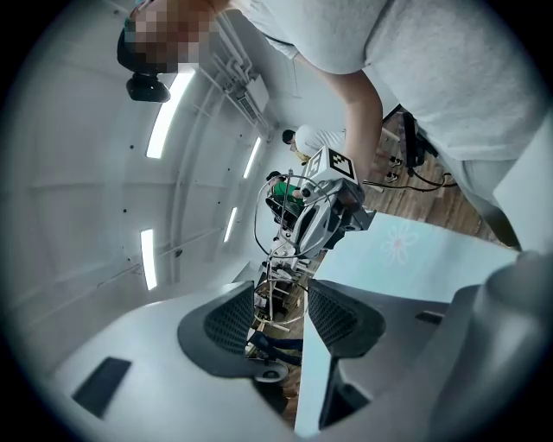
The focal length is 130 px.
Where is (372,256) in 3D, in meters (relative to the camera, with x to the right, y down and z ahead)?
(0.337, 0.135, 0.401)

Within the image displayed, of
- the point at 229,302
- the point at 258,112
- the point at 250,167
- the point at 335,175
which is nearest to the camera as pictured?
the point at 229,302

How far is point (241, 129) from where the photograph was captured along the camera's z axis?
343.3 cm

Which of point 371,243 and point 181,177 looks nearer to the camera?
point 371,243

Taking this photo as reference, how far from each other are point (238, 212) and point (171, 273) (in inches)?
119.07

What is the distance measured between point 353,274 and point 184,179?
3.280m

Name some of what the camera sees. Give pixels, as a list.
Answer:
- wire (268, 260)

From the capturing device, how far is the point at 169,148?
1863 millimetres

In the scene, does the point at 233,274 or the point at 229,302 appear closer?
the point at 229,302

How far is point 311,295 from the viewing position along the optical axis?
86 millimetres

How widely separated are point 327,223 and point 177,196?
322.6 centimetres

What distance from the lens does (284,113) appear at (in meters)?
3.917

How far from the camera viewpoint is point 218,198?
3850mm

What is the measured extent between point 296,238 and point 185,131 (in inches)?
123.64

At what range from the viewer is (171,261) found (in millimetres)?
2727

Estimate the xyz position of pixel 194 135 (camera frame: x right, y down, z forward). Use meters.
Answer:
(-1.761, -1.752, 2.180)

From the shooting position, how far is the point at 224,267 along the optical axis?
14.506ft

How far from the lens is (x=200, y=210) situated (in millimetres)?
3343
